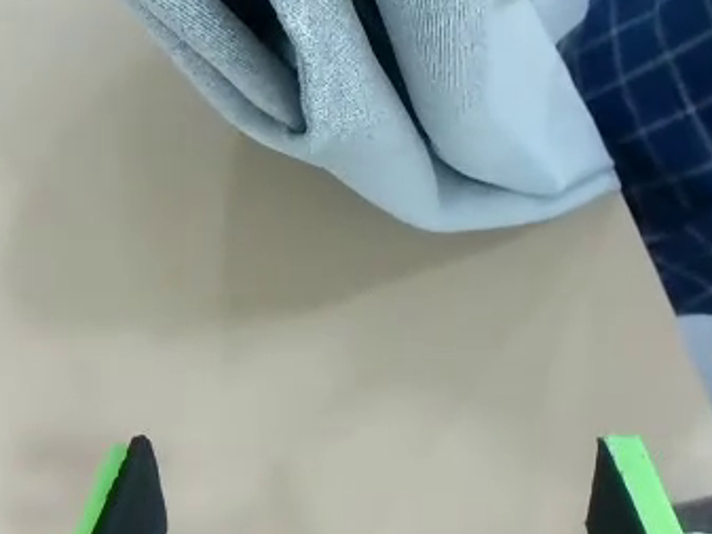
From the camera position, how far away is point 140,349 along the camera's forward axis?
42.6 centimetres

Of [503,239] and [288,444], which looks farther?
[503,239]

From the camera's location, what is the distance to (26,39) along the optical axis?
17.66 inches

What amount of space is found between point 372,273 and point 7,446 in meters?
0.246

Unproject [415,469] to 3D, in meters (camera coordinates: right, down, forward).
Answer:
(0.036, 0.125, 0.463)

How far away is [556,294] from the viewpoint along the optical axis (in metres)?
0.532

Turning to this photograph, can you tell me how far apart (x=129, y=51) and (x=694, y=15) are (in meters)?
0.418

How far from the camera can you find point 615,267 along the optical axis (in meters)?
0.557

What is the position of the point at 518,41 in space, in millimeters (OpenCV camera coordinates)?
(127, -177, 577)

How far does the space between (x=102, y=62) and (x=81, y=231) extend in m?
0.113

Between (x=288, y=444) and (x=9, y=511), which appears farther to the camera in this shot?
(x=288, y=444)

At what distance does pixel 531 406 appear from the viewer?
0.501m

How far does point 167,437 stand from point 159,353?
0.159 ft

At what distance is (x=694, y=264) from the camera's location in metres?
0.630

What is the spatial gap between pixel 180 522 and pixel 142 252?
15.7 cm

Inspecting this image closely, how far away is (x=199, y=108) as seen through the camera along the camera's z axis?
0.477 m

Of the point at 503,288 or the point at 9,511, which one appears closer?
the point at 9,511

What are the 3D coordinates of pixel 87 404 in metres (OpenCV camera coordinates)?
(-0.150, 0.077, 0.408)

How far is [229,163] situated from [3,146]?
0.142 meters

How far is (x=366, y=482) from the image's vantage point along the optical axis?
45.1 centimetres

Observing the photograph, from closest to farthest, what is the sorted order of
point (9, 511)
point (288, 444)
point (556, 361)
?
1. point (9, 511)
2. point (288, 444)
3. point (556, 361)

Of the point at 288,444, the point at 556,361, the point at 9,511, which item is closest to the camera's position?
the point at 9,511

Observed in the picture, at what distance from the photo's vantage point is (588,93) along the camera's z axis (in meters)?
0.651
